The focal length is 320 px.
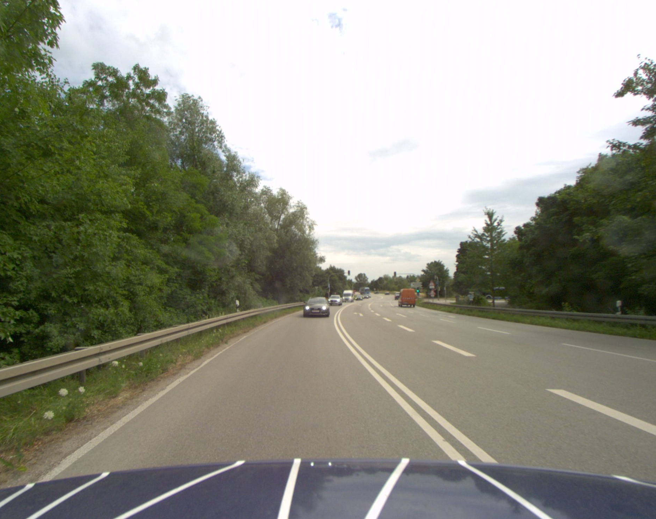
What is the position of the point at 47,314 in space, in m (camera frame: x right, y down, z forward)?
(-5.61, 1.08, 5.78)

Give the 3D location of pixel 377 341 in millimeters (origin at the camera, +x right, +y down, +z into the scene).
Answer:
(1744, 2995, 11586)

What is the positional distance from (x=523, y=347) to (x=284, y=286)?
3077cm

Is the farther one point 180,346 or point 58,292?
point 180,346

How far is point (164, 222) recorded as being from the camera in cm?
1138

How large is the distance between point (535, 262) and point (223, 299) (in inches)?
943

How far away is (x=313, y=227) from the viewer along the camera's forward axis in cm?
3979

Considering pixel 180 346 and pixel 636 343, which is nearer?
pixel 180 346

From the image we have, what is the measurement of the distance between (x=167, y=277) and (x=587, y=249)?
85.4 feet

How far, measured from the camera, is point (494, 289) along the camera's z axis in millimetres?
30897

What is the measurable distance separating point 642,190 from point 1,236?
67.3ft

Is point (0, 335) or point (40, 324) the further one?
point (40, 324)

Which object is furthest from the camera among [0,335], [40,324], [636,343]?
[636,343]

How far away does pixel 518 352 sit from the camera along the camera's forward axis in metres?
9.60

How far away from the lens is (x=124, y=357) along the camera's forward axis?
538 cm

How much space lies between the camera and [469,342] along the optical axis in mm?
11674

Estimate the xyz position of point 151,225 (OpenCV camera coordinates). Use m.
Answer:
(-6.36, -1.22, 11.12)

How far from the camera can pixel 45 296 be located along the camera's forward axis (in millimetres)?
5622

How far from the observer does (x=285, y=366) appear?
7.28 m

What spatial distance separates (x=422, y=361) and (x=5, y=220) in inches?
363

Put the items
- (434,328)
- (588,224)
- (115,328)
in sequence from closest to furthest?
(115,328) < (434,328) < (588,224)

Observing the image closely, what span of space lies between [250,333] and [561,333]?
13.9 metres

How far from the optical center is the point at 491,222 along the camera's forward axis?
103 ft
